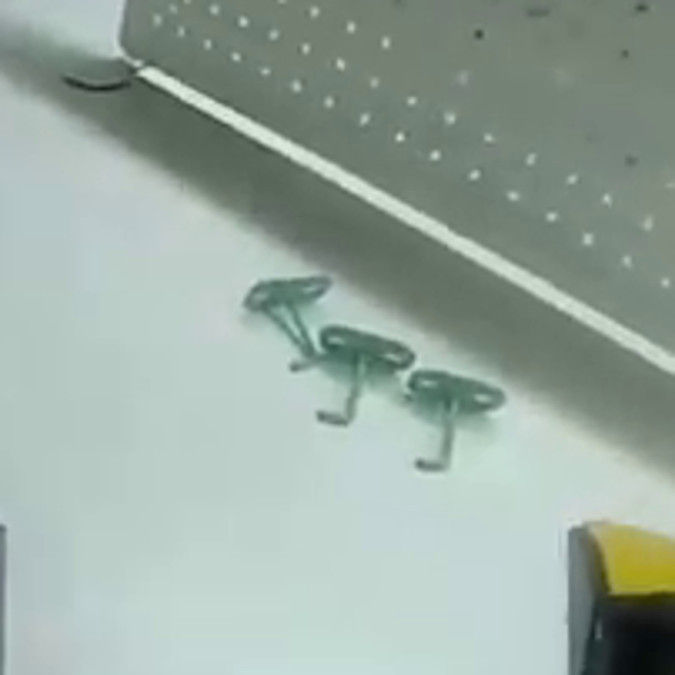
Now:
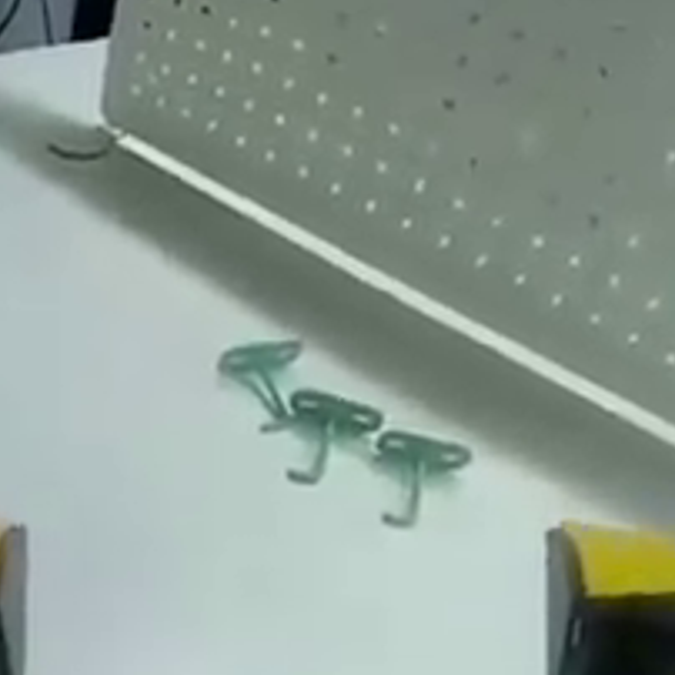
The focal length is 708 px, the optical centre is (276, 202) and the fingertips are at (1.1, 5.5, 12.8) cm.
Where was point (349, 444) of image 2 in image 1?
[381, 383]
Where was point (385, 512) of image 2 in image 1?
[418, 456]
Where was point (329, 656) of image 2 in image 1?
[359, 605]
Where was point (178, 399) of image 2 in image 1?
[203, 336]
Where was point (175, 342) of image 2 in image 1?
[197, 279]
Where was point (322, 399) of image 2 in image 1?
[352, 335]
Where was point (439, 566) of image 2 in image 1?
[469, 510]
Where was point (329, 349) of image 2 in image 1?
[358, 283]
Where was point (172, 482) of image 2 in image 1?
[196, 424]
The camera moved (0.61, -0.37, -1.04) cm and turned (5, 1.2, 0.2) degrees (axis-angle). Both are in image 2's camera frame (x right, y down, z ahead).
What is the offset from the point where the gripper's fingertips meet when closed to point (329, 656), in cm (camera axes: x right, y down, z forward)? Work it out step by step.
In image 1: (359, 605)
Lens distortion: too large to triangulate
Estimated depth ≈ 21.6 cm
Right of the camera ≈ 1.9 cm
Down from the camera ≈ 16.3 cm
Offset = (right, down, depth) - fingertips = (1.9, 16.3, 21.6) - (1.1, 5.5, 12.8) = (0.8, 10.8, 8.8) cm
Would the fingertips close on that exact spot? no
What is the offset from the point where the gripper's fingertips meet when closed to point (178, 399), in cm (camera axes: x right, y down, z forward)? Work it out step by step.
In image 1: (203, 336)
Lens distortion: small
With the camera's turn undone = (203, 336) rotated by (-5, -1.2, -0.2) degrees = (187, 402)
Disparity in x = 187 - 178 = 9 px, too small to triangulate
Estimated depth ≈ 32.3 cm
Right of the camera ≈ -4.6 cm
Down from the camera ≈ 9.3 cm
Offset = (right, down, depth) - fingertips = (-4.6, 9.3, 32.3) - (1.1, 5.5, 12.8) = (-5.7, 3.8, 19.5) cm
Would the fingertips close on that exact spot? no
